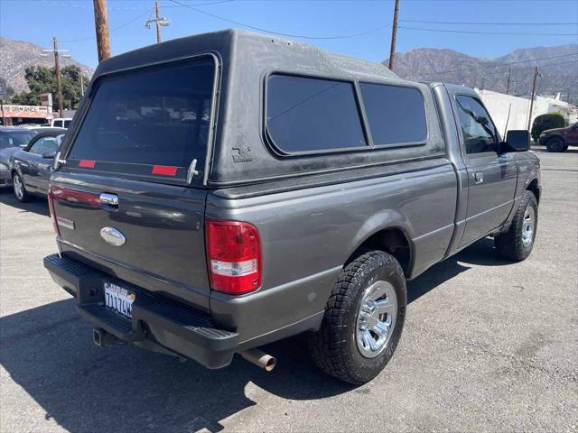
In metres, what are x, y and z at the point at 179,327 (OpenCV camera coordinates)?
(-0.55, 0.56, 2.26)

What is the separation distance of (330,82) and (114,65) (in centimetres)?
154

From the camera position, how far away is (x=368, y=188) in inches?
112

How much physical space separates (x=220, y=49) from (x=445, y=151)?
2.27 metres

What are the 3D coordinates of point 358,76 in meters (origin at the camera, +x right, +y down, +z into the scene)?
(0.49, -0.99, 3.20)

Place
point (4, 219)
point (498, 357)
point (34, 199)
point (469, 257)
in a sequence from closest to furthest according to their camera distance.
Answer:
point (498, 357), point (469, 257), point (4, 219), point (34, 199)

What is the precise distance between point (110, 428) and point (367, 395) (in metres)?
1.57

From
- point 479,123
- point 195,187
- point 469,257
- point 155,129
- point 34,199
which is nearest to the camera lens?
point 195,187

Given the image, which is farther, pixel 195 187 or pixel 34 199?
pixel 34 199

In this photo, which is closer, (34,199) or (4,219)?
(4,219)

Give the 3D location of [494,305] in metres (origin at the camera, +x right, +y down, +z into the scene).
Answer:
(1.96, 0.85, 4.33)

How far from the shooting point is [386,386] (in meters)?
3.03

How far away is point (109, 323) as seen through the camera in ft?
8.77

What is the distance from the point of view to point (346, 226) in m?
2.64

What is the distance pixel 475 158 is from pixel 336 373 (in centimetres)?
249

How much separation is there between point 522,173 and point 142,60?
4.24 metres

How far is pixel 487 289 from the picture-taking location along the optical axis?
475 centimetres

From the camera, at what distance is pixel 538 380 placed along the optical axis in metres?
3.08

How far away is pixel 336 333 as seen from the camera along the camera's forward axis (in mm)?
2676

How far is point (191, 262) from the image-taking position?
7.50 feet

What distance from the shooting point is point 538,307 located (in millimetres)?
4281

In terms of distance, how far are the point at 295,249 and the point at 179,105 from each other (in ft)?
3.63

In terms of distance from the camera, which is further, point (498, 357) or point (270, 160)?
point (498, 357)
